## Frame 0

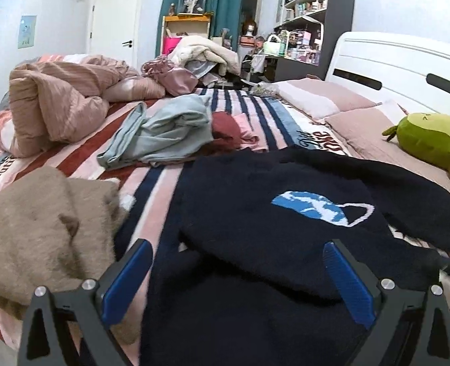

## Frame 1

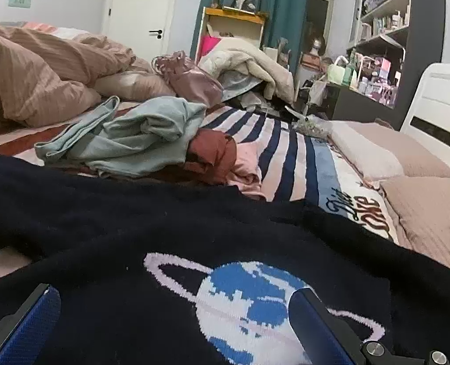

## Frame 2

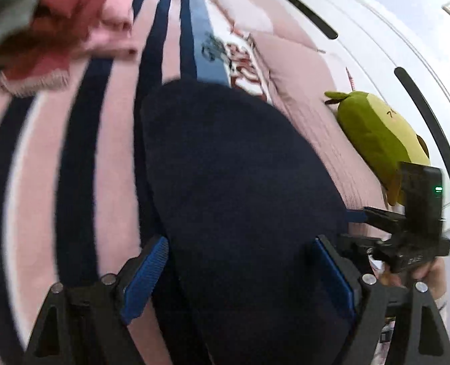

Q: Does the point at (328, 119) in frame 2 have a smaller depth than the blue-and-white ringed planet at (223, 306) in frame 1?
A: No
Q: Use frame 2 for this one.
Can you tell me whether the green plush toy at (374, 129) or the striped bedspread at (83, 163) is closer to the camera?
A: The striped bedspread
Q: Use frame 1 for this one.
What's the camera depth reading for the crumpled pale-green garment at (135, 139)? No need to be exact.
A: 40 cm
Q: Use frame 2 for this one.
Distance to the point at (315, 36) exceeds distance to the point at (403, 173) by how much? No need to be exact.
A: 51 cm
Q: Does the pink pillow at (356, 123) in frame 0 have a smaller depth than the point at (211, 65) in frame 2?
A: No
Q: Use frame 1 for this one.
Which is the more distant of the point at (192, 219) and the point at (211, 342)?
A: The point at (192, 219)
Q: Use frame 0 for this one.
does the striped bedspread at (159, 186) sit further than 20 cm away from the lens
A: Yes
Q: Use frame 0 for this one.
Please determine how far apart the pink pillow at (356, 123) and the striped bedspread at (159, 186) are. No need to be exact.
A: 70 cm
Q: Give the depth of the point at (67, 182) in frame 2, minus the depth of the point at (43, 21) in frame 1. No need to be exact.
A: -184 cm
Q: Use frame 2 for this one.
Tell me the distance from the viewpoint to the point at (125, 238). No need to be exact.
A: 13 cm
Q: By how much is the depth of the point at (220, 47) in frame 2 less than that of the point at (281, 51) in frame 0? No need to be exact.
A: 91 cm
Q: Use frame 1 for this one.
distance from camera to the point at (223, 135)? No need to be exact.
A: 50 cm
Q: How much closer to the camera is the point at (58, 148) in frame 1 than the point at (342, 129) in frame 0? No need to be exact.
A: 26 cm
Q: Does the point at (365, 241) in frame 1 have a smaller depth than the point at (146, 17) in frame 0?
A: Yes
